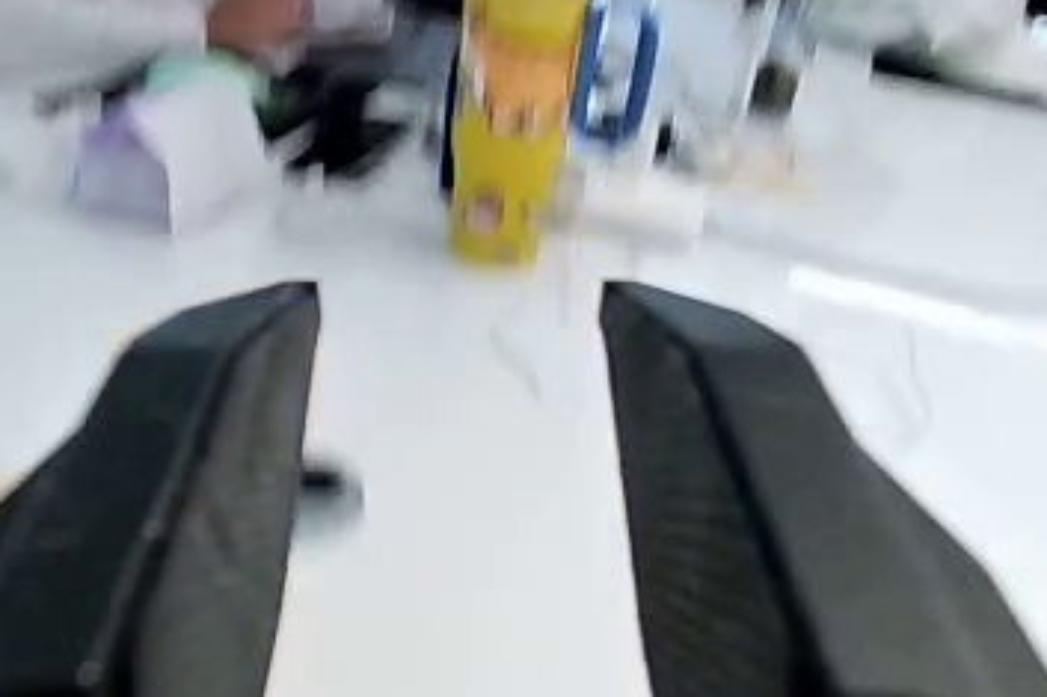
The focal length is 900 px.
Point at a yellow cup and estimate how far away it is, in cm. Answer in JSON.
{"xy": [526, 4], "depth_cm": 55.3}
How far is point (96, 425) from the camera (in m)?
0.07
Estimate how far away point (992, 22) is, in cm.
125.7
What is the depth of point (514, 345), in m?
0.55
